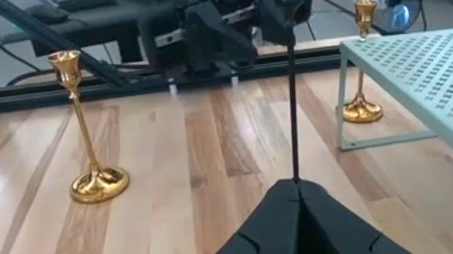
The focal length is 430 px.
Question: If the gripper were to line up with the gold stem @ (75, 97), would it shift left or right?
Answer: left

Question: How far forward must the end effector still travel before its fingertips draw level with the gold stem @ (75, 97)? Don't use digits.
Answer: thirty-two centimetres

